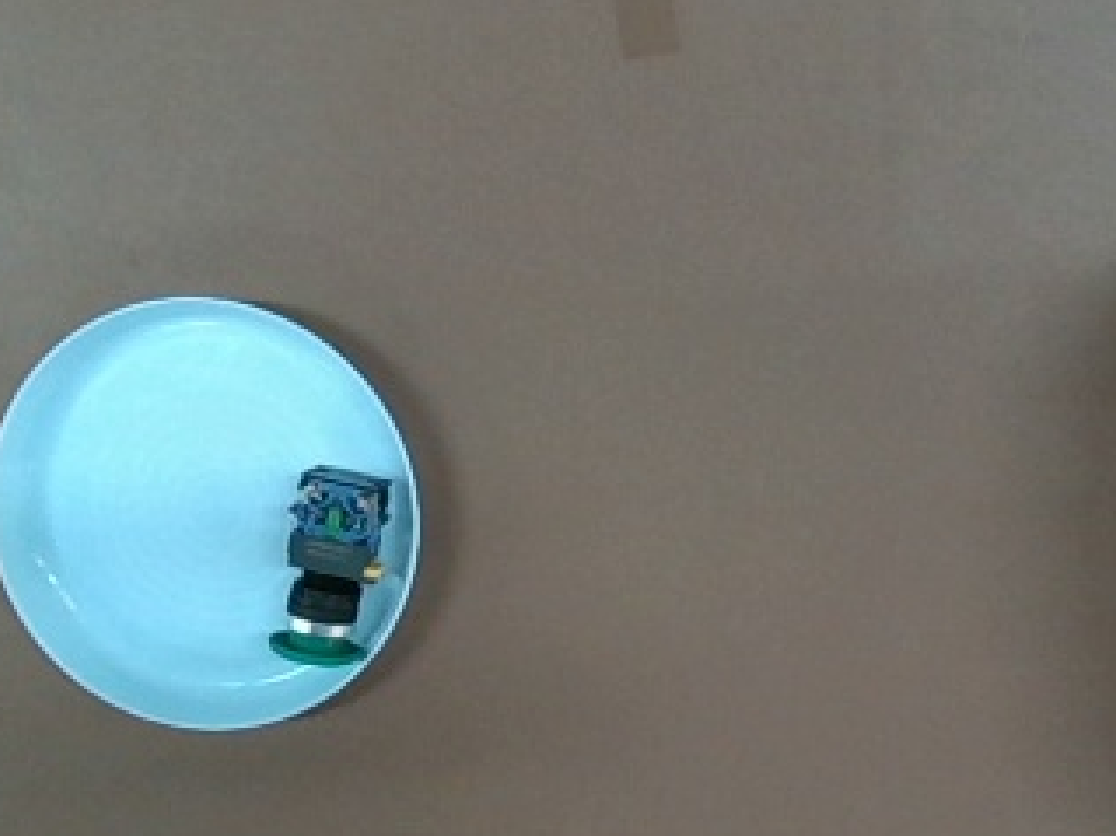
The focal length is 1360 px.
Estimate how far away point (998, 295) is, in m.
0.555
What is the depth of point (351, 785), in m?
0.601
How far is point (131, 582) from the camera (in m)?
0.592
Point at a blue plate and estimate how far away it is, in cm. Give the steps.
Location: (155, 442)
Edge pixels: (179, 299), (227, 730)
Span in pixels = sqrt((227 - 179)^2 + (730 - 299)^2) = 434 px
True span: about 18.5 cm
Distance = focal length * true span / span in pixels = 1360 * 18.5 / 434 = 58.0 cm
